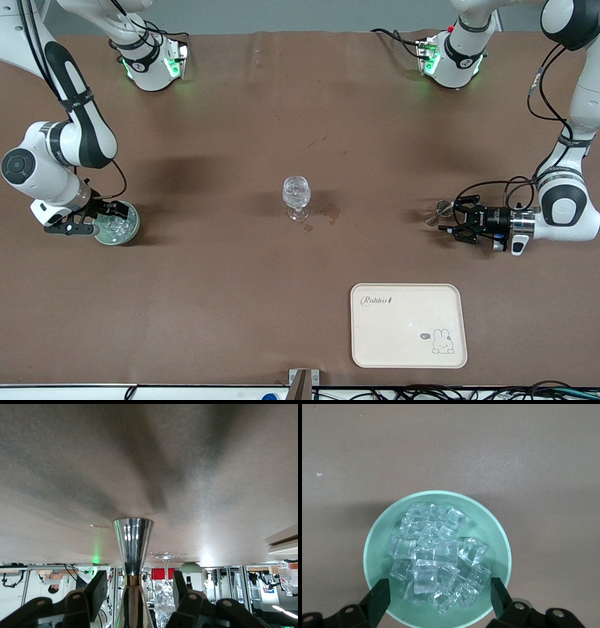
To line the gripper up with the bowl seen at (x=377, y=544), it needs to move 2.4in left.
